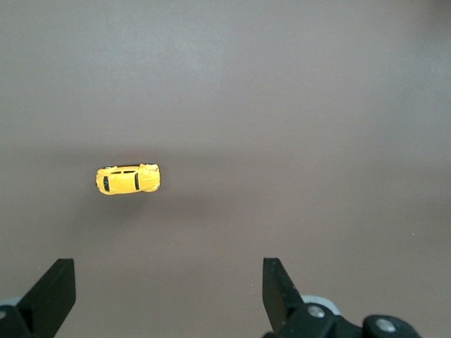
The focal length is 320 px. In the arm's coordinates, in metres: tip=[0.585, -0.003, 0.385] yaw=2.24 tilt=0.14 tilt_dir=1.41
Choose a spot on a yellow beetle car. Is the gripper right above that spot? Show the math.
Yellow beetle car: at (123, 179)
Spot straight below the gripper: (162, 137)
Gap right in the image ≈ -0.066 m
Gap up in the image ≈ -0.060 m
Image right, in the arm's axes = (cos(yaw), sin(yaw)) = (cos(2.24), sin(2.24)) = (-0.620, 0.784)
Image up, in the arm's axes = (-sin(yaw), cos(yaw)) = (-0.784, -0.620)
Move = gap right × image right + gap up × image up = -0.066 × (-0.620, 0.784) + (-0.060) × (-0.784, -0.620) = (0.088, -0.015) m
Target = tip + move = (0.585, -0.003) + (0.088, -0.015) = (0.673, -0.018) m
Length of the move = √(0.088² + (-0.015)²) = 0.089 m
Lined up (within 0.02 m)? 0.089 ≥ 0.02, so no
